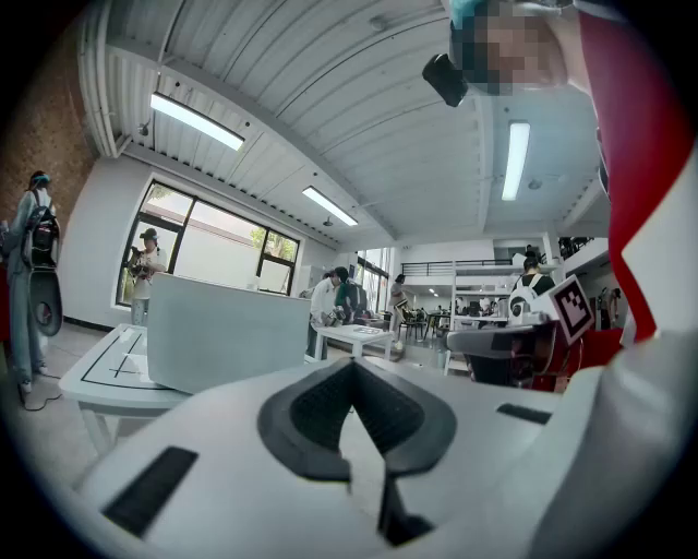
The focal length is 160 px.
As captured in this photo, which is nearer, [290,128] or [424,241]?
[290,128]

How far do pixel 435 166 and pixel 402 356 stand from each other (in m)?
3.186

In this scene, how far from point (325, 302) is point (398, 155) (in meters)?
1.968

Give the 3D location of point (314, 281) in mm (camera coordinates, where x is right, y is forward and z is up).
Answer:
(-750, 3504, -73)

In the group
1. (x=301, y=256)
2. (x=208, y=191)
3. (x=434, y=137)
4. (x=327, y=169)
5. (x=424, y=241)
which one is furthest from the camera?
(x=301, y=256)

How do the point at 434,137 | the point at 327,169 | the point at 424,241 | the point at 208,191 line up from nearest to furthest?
the point at 434,137, the point at 327,169, the point at 208,191, the point at 424,241

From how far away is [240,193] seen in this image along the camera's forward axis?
250.7 cm

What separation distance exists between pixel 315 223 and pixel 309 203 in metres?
0.764

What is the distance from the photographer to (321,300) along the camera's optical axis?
1.820 meters

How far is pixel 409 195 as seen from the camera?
2376 mm

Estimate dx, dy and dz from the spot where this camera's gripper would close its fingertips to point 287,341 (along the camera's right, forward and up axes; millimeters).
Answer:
(-195, 351, -138)

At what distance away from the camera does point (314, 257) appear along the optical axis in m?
4.029

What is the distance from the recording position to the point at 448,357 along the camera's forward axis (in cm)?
214.0

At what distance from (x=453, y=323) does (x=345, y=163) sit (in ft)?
9.148

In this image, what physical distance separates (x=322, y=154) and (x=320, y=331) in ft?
6.875

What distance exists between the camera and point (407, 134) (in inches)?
54.11

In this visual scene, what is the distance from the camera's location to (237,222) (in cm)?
276.0

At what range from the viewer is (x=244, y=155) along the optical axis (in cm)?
174.0

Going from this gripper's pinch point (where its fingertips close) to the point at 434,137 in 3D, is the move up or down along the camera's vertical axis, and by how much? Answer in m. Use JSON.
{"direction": "up", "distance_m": 1.563}

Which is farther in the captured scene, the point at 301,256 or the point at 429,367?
the point at 301,256

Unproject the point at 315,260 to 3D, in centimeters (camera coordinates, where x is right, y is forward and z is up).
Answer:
(-84.2, 405.6, 43.6)

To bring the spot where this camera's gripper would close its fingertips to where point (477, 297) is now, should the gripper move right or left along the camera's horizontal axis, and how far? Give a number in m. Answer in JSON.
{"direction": "right", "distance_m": 2.043}

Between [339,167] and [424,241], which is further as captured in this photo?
[424,241]

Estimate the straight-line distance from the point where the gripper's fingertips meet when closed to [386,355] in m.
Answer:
2.000

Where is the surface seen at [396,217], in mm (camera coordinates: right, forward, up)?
(917, 3033, 1169)

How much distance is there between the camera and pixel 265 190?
2.542 m

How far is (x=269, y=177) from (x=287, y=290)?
243.1 centimetres
